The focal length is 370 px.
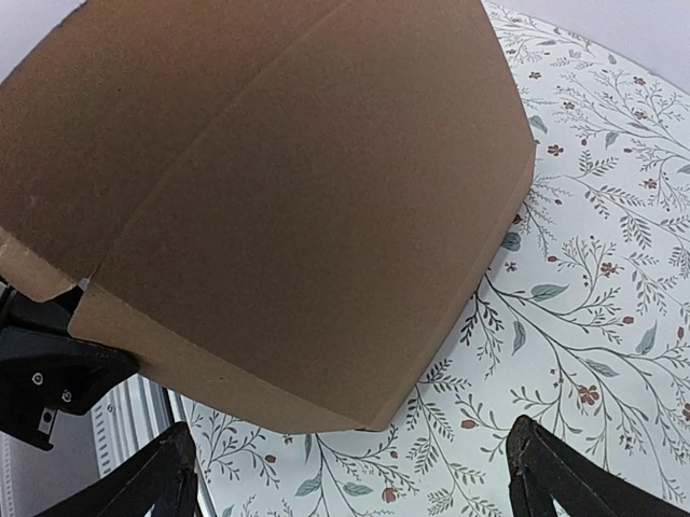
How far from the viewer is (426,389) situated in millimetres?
268

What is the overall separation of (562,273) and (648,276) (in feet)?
0.265

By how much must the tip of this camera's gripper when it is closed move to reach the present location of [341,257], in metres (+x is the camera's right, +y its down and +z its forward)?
(-0.004, -0.052, 0.062)

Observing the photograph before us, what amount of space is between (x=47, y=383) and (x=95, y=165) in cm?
12.2

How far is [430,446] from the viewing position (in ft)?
0.802

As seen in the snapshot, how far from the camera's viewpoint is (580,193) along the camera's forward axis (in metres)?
0.296

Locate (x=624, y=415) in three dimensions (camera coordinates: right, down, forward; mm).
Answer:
(202, 115, 197)

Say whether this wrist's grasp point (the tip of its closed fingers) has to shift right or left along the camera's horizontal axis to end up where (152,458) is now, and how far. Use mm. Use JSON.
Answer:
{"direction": "left", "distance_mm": 47}

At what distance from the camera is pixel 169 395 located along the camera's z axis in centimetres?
35.6

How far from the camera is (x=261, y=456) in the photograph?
0.286 m

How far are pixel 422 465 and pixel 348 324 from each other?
0.493 ft

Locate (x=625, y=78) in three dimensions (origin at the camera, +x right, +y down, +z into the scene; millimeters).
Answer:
(359, -230, 339)

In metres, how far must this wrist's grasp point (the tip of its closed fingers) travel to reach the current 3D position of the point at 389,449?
0.189

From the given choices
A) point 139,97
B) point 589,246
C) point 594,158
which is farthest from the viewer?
point 594,158

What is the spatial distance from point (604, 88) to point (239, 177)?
45.7 cm

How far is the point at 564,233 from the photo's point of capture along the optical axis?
0.286 meters

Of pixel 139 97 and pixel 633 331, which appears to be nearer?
pixel 139 97

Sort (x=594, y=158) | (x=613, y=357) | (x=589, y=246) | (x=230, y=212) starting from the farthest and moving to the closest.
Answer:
(x=594, y=158) > (x=589, y=246) > (x=613, y=357) > (x=230, y=212)

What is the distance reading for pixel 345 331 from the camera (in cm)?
17.3

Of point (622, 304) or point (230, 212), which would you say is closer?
point (230, 212)

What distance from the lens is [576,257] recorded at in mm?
271

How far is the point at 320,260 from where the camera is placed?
0.147 meters

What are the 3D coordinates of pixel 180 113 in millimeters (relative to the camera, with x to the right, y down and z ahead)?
(-49, -43, 96)

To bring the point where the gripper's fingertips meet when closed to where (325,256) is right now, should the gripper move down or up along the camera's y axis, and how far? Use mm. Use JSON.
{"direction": "up", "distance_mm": 53}

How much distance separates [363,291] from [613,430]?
0.705 ft

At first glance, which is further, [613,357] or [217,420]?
[217,420]

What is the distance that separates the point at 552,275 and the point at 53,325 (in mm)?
341
